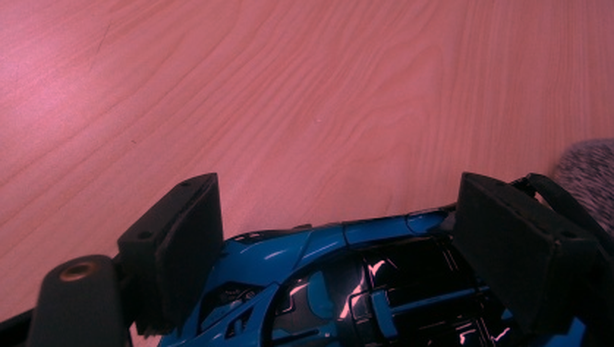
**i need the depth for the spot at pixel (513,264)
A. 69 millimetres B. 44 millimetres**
A. 69 millimetres

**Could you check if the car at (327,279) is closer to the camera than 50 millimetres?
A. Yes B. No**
B. No

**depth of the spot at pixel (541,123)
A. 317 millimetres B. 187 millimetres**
B. 187 millimetres

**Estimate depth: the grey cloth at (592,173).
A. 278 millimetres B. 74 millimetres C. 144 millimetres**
C. 144 millimetres

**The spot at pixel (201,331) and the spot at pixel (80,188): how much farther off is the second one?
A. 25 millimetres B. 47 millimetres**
B. 47 millimetres

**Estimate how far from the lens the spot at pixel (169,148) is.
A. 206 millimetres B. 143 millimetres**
B. 143 millimetres

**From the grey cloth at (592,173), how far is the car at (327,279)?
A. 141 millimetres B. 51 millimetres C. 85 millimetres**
A. 141 millimetres

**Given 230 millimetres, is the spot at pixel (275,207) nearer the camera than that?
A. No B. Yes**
B. Yes

